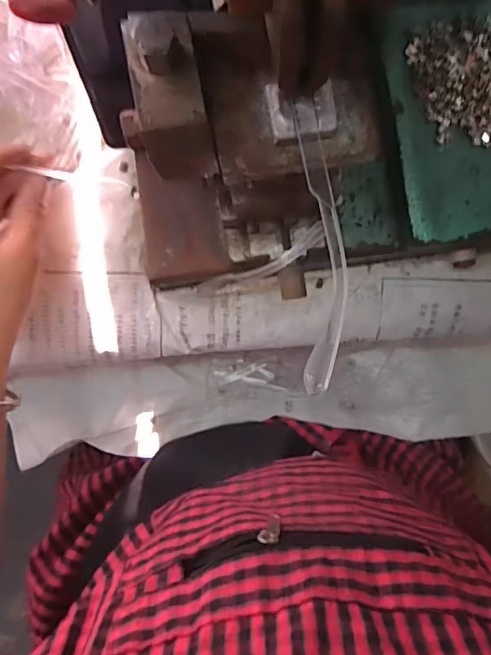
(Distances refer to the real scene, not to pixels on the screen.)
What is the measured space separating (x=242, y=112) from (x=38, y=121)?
0.950 feet

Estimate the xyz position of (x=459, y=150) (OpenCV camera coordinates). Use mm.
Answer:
(177, -147, 376)

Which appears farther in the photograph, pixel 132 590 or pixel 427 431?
pixel 427 431

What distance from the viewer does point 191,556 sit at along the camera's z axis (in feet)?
0.98

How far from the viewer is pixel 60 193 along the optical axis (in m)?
0.42

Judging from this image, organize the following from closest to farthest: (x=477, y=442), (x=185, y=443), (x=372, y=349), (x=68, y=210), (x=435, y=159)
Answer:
(x=435, y=159) < (x=68, y=210) < (x=185, y=443) < (x=372, y=349) < (x=477, y=442)

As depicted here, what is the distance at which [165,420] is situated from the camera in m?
0.54

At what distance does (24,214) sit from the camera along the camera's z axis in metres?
0.36

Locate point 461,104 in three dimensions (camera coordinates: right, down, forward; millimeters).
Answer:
(176, -182, 367)

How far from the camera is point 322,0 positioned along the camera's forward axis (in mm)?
158

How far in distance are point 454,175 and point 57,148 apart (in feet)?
1.12

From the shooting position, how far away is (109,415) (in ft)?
1.77

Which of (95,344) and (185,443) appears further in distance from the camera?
(185,443)

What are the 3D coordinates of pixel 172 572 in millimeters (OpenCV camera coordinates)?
(-37, 132, 293)

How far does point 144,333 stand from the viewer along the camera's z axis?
432mm

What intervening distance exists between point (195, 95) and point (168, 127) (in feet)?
0.07

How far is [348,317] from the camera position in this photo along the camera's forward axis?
0.44 m

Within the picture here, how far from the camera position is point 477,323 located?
44.8 cm

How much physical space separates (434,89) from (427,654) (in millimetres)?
370

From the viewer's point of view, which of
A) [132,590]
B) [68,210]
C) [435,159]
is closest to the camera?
[132,590]

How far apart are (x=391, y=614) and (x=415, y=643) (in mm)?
16

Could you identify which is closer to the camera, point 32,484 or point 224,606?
point 224,606

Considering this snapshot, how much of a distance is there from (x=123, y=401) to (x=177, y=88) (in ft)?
1.23
